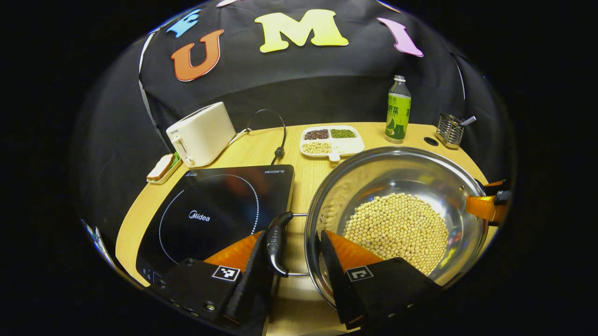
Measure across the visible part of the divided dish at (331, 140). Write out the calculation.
Actual span ≈ 15.1 cm
Edges: (299, 145), (363, 142)
Apparent span = √((363 - 299)² + (145 - 142)²) = 64 px
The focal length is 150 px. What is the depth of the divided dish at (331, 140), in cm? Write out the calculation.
Depth = focal length × actual span / apparent span = 150 × 15.1 / 64 = 35.4 cm
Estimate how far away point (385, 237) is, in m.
0.152
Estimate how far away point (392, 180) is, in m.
0.203
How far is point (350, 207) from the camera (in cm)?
19.5
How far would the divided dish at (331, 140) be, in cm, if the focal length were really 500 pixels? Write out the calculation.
Depth = focal length × actual span / apparent span = 500 × 15.1 / 64 = 118.0 cm
